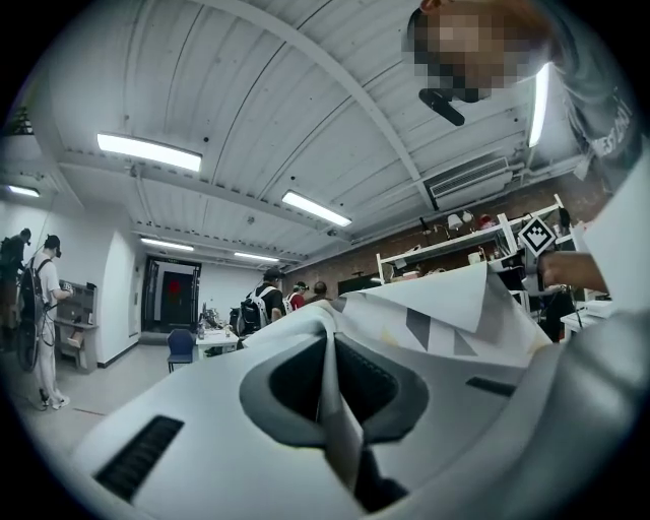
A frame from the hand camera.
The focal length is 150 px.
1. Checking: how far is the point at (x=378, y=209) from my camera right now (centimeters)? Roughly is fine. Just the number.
285
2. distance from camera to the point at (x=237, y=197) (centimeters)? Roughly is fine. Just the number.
203
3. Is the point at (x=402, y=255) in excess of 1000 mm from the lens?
yes
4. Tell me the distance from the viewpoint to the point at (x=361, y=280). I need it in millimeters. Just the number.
3300
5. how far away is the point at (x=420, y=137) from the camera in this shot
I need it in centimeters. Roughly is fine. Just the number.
137
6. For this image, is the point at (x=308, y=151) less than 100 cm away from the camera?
no
